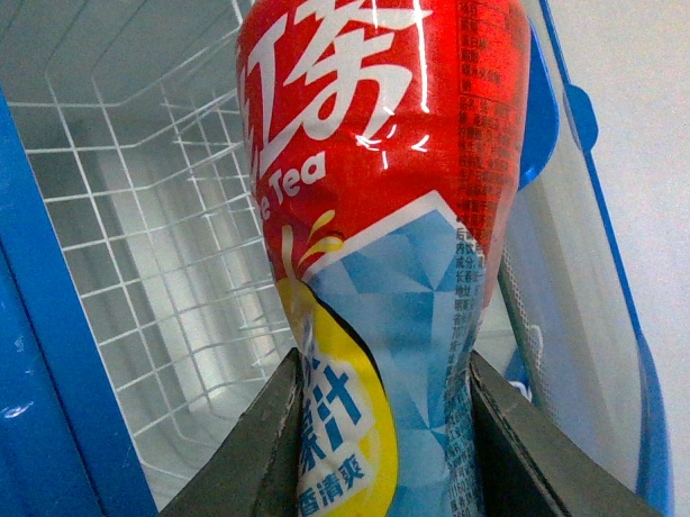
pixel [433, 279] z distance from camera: 2.7 inches
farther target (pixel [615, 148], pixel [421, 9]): pixel [615, 148]
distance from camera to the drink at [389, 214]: 2.7 inches
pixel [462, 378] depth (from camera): 3.0 inches
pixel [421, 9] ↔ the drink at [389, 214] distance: 1.3 inches
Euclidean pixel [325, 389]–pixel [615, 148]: 21.9 inches
